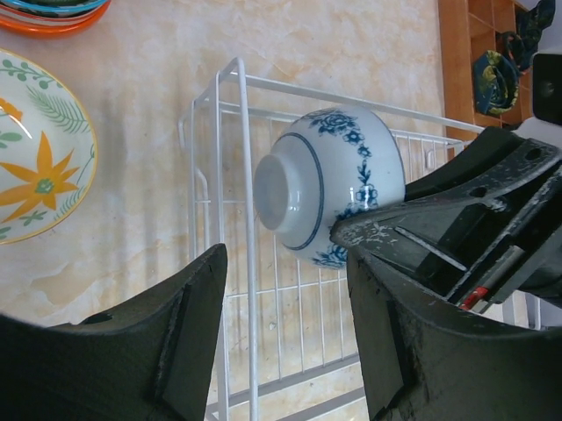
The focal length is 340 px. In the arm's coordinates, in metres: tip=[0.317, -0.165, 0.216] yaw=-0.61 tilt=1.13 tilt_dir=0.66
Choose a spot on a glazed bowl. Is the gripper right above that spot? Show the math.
Glazed bowl: at (332, 168)
Spot straight below the gripper: (174, 262)
Error right in the picture ≈ 0.039 m
Error up in the picture ≈ 0.048 m
Picture right, in the arm's axes = (cos(yaw), sin(yaw)) = (cos(-0.61), sin(-0.61)) = (0.820, -0.573)
Picture up, in the arm's axes = (-sin(yaw), cos(yaw)) = (0.573, 0.820)
Move = error right × picture right + error up × picture up = 0.039 × (0.820, -0.573) + 0.048 × (0.573, 0.820) = (0.059, 0.017) m
Goal = tip + move = (0.317, -0.165) + (0.059, 0.017) = (0.376, -0.148) m
Length of the move = √(0.059² + 0.017²) = 0.061 m
Lined up (within 0.02 m)? 0.061 ≥ 0.02, so no
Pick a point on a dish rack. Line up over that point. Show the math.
Dish rack: at (279, 298)
Spot straight below the gripper: (174, 262)
Error right in the picture ≈ 0.117 m
Error up in the picture ≈ -0.039 m
Picture right, in the arm's axes = (cos(yaw), sin(yaw)) = (cos(-0.61), sin(-0.61)) = (0.820, -0.573)
Picture up, in the arm's axes = (-sin(yaw), cos(yaw)) = (0.573, 0.820)
Move = error right × picture right + error up × picture up = 0.117 × (0.820, -0.573) + (-0.039) × (0.573, 0.820) = (0.074, -0.099) m
Goal = tip + move = (0.317, -0.165) + (0.074, -0.099) = (0.391, -0.264) m
Length of the move = √(0.074² + (-0.099)²) = 0.124 m
Lined up already (within 0.02 m)? 0.124 ≥ 0.02, so no
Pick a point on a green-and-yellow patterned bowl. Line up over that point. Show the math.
Green-and-yellow patterned bowl: at (47, 136)
Spot straight below the gripper: (174, 262)
Error right in the picture ≈ -0.106 m
Error up in the picture ≈ 0.089 m
Picture right, in the arm's axes = (cos(yaw), sin(yaw)) = (cos(-0.61), sin(-0.61)) = (0.820, -0.573)
Picture up, in the arm's axes = (-sin(yaw), cos(yaw)) = (0.573, 0.820)
Move = error right × picture right + error up × picture up = -0.106 × (0.820, -0.573) + 0.089 × (0.573, 0.820) = (-0.036, 0.134) m
Goal = tip + move = (0.317, -0.165) + (-0.036, 0.134) = (0.281, -0.031) m
Length of the move = √((-0.036)² + 0.134²) = 0.139 m
Lined up already (within 0.02 m)? 0.139 ≥ 0.02, so no
